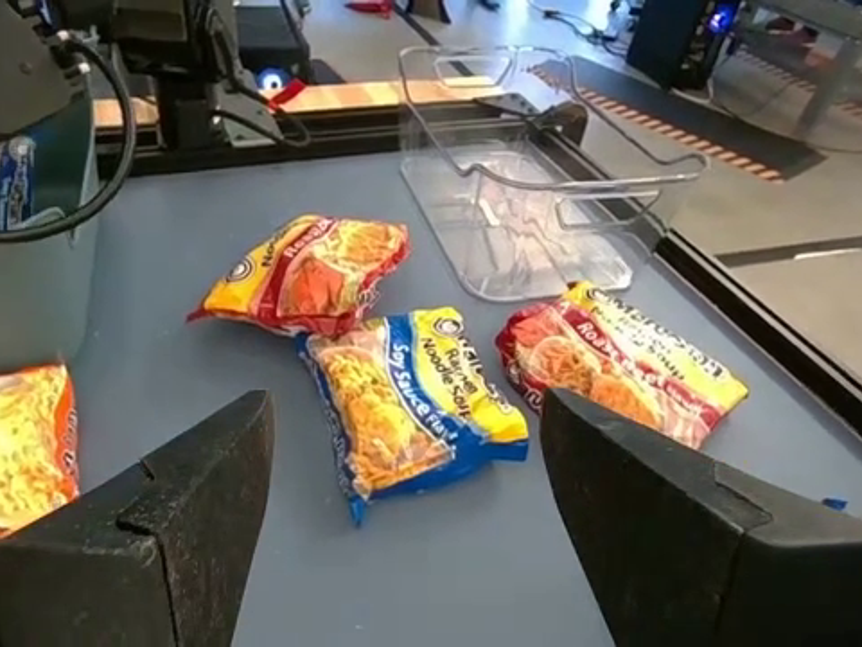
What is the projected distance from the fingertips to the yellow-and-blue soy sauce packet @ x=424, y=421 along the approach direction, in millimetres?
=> 177 millimetres
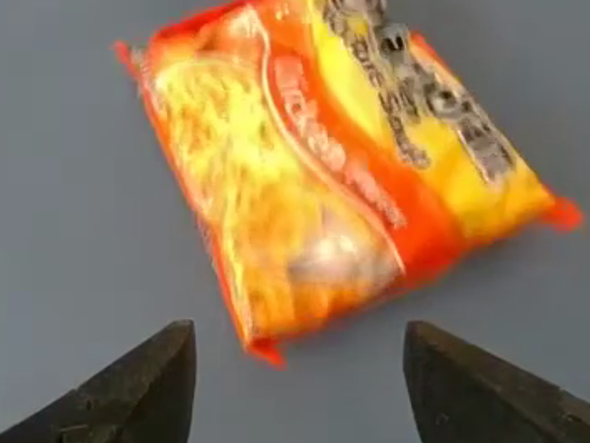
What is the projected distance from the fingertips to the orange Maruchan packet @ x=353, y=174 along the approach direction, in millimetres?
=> 70 millimetres
